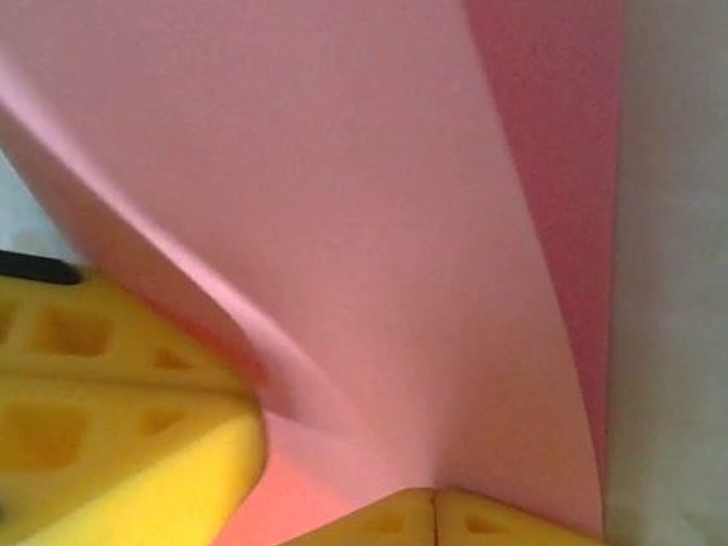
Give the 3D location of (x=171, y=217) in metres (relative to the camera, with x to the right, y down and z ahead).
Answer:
(-0.033, -0.010, 0.119)

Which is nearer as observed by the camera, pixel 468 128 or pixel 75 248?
pixel 468 128

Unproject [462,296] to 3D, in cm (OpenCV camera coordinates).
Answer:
(1.2, 0.3, 7.8)

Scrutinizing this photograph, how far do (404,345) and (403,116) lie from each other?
0.029 m

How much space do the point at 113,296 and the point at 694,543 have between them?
0.295 feet

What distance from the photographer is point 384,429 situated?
0.313 feet

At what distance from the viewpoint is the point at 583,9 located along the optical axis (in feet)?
0.192

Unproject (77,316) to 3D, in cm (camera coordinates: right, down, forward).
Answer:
(-4.3, 0.7, 10.6)

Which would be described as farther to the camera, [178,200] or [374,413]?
[178,200]

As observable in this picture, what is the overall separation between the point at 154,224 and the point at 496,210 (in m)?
0.074

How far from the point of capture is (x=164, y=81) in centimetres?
10.8

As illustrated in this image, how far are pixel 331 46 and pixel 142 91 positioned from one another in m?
0.045

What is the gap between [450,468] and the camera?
0.088 metres

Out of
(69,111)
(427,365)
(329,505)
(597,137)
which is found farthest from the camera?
(69,111)

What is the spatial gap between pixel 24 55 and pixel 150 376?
7.9 cm

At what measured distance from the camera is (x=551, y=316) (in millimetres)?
70

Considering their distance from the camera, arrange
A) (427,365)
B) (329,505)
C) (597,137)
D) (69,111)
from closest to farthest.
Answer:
(597,137)
(427,365)
(329,505)
(69,111)

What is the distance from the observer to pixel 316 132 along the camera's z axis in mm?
87

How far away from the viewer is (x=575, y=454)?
7.4 centimetres

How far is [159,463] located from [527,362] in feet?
0.158

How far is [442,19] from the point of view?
6.9 centimetres

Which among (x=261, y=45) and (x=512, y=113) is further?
(x=261, y=45)

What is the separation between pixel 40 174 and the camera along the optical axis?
152 mm
